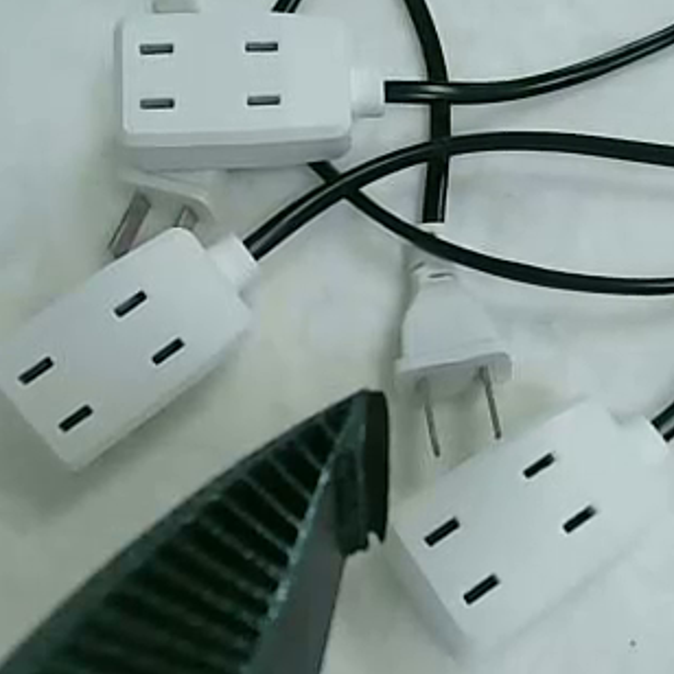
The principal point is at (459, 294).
Question: What is the 3D position of the small white plug relative to the camera, given as x, y, z in mm with axes x right, y up, z backward?
Answer: (-1, -10, -204)

